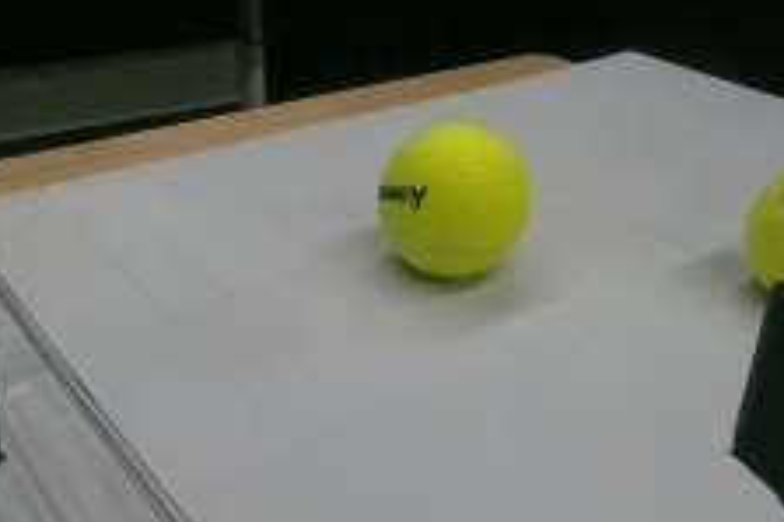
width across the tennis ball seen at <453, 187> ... 64 mm
